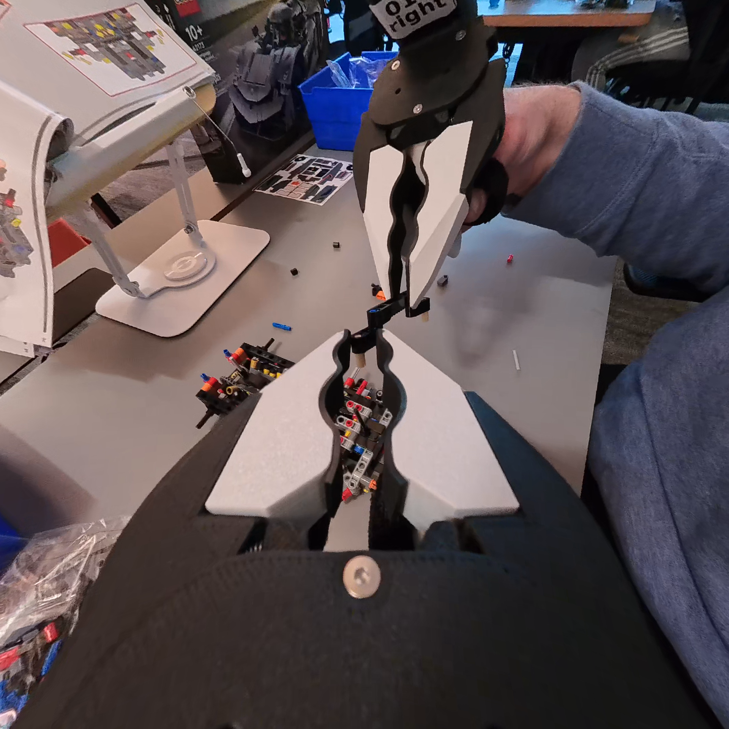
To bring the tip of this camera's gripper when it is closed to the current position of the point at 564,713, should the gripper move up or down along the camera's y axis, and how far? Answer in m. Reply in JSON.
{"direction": "down", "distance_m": 0.058}

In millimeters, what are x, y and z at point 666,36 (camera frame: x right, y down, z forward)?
(1276, -1386, 1293)

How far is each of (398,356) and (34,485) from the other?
0.388 m

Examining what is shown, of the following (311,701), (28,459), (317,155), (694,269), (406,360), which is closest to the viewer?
(311,701)

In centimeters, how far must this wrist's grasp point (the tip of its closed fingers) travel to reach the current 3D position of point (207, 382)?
22.2

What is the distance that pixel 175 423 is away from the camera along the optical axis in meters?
0.312

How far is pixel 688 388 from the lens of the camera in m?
0.230

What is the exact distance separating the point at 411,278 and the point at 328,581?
0.154 metres

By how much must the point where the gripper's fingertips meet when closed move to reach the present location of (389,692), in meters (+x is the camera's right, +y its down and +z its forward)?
(0.003, 0.057, -0.113)

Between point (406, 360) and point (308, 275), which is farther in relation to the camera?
point (308, 275)

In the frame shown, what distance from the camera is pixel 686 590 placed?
0.204 m

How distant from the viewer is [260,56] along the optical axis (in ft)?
1.746

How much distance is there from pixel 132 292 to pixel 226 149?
0.320 metres

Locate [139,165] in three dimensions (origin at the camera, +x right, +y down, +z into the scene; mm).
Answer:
(-1864, -1653, 2538)

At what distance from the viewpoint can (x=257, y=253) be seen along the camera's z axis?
1.490 feet

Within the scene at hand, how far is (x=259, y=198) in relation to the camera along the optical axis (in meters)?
0.550

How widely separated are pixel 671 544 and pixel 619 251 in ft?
0.814

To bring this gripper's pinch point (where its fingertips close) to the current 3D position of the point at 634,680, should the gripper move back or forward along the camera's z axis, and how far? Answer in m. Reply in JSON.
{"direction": "back", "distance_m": 0.111}

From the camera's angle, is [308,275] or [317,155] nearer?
[308,275]

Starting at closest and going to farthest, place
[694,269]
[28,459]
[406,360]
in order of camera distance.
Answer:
[406,360] → [694,269] → [28,459]

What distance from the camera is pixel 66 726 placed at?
3.6cm

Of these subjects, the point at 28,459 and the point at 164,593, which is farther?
the point at 28,459

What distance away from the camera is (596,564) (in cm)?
5.4

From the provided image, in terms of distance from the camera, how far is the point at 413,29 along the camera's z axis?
179 millimetres

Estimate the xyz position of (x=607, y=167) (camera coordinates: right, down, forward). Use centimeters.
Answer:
(19.1, -15.5, 24.1)

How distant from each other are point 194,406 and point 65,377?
17.9cm

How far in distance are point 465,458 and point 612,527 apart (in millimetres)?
280
